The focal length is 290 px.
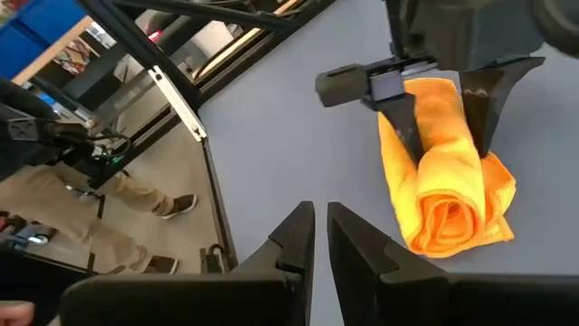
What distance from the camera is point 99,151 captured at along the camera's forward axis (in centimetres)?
59.8

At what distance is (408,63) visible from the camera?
0.22 metres

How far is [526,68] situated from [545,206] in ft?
0.33

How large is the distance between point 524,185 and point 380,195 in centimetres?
11.4

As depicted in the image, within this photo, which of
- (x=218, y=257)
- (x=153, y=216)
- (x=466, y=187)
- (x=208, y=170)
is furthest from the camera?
(x=153, y=216)

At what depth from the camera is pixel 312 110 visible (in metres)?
0.42

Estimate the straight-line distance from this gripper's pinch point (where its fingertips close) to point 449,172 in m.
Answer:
0.15

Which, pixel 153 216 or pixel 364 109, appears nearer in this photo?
pixel 364 109

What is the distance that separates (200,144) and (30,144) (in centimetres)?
31.5

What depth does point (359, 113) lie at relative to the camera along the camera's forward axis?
1.208ft

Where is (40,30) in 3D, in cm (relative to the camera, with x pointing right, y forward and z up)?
(-164.9, 190.9, 87.5)

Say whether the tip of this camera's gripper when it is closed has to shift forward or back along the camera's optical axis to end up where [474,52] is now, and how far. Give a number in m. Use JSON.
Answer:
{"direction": "forward", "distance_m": 0.057}

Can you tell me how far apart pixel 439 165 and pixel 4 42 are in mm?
2704

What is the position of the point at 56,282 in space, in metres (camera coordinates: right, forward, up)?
(-1.584, 1.958, -0.792)

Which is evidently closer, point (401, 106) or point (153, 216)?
point (401, 106)

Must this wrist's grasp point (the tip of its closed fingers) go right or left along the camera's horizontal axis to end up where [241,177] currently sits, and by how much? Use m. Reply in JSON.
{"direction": "left", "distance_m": 0.081}

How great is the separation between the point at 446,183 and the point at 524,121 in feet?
0.40

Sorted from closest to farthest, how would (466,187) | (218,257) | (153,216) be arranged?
(466,187) < (218,257) < (153,216)

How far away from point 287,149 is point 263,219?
0.328ft

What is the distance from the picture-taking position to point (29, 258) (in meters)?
1.82

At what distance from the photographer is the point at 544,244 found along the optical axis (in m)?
0.20

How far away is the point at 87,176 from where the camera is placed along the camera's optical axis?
60.5 cm

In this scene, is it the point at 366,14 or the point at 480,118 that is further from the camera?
the point at 366,14

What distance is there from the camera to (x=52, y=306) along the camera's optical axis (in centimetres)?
201.4

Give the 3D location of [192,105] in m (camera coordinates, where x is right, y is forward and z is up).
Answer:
(-0.198, 0.585, 0.117)

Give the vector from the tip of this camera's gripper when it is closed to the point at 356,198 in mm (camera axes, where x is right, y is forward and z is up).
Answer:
(54, 191, -16)

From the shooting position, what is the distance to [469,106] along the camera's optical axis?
0.24m
